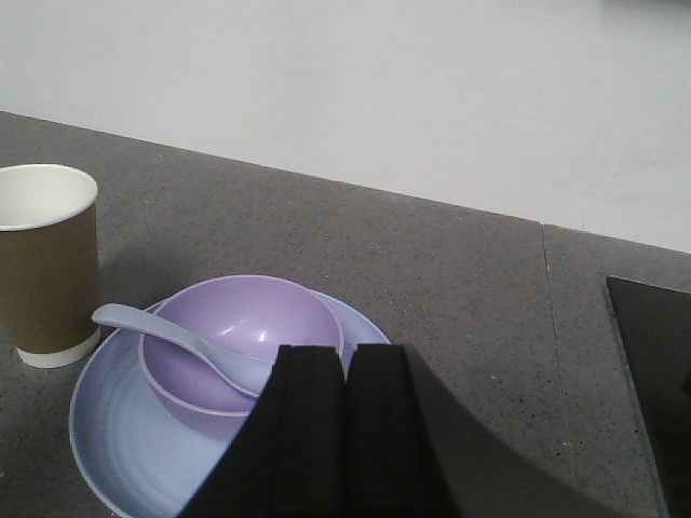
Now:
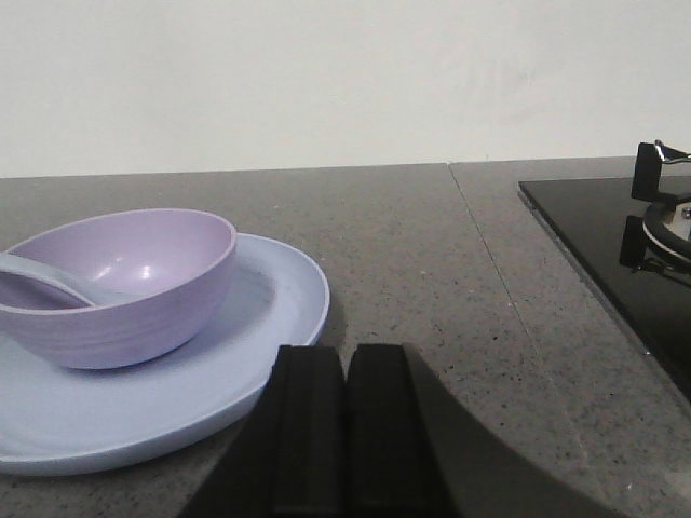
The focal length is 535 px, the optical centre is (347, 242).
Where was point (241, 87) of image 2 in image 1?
[361, 109]
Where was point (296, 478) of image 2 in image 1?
on the gripper
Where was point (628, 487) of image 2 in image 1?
out of view
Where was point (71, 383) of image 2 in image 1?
[194, 440]
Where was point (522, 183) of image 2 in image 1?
[609, 280]
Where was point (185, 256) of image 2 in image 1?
[292, 326]
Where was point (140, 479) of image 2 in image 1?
out of view
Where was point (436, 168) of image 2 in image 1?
[529, 229]
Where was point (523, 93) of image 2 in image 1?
[638, 177]
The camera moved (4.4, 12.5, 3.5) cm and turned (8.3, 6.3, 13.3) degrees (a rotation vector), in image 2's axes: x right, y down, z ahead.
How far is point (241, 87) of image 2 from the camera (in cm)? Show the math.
In image 1: (361, 109)
Lens distortion: small
Corrected for the turn = (361, 109) rotated by (-8.3, -6.3, -13.3) degrees = (281, 195)
Parallax in y = 195 - 87 = 108 px
Pixels from centre = 195 - 242 = -47 px
Depth = (focal length * move down - pixels from centre * move ahead) / parallax = (535 * 12.5 - (-47) * 3.5) / 108 = (6687.5 - (-164.5)) / 108 = 6852 / 108 = 63.4 cm
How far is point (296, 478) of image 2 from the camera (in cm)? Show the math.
In image 1: it moves with the camera, so can't triangulate
Depth: about 7.3 cm
